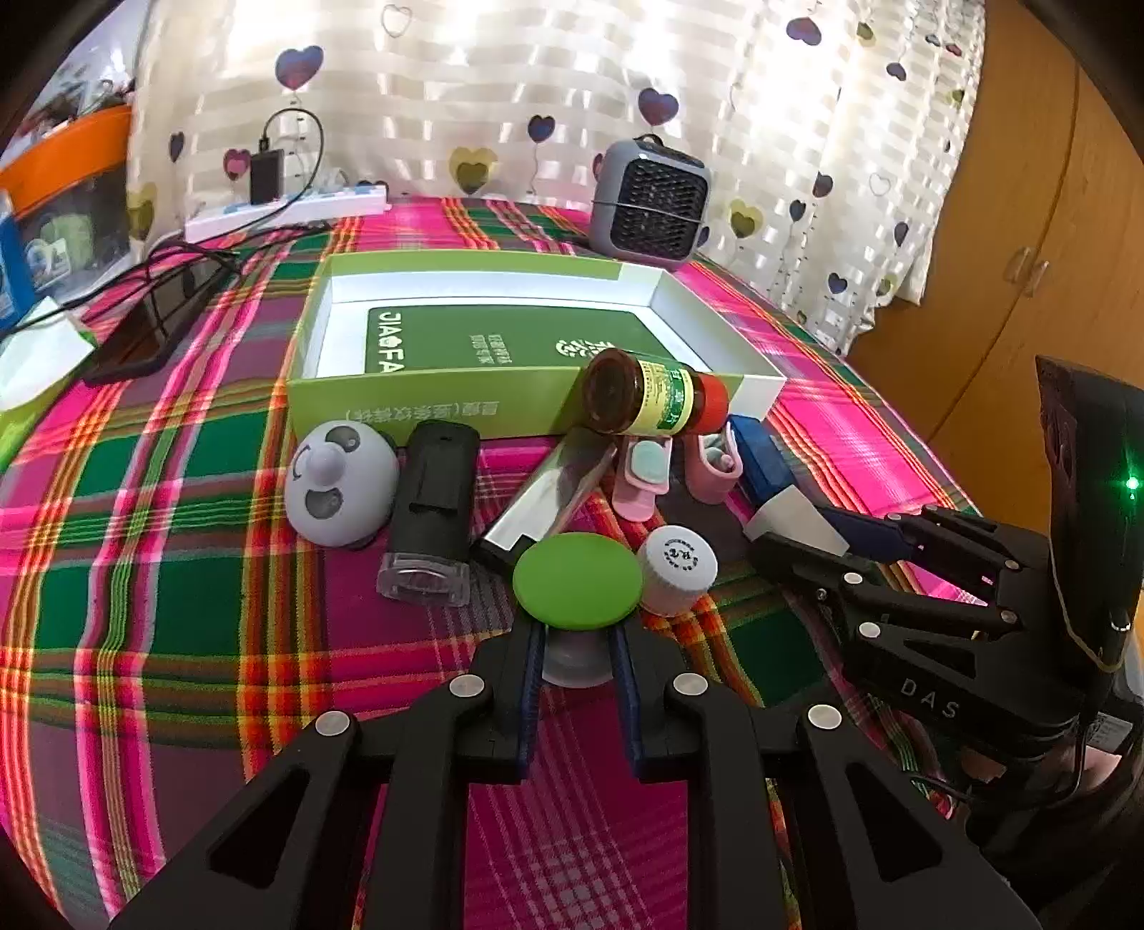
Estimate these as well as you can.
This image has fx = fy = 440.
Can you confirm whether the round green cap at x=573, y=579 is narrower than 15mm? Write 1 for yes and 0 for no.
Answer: 0
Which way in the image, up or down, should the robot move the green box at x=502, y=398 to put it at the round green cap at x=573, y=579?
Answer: down
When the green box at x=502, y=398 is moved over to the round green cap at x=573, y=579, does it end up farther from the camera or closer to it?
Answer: closer
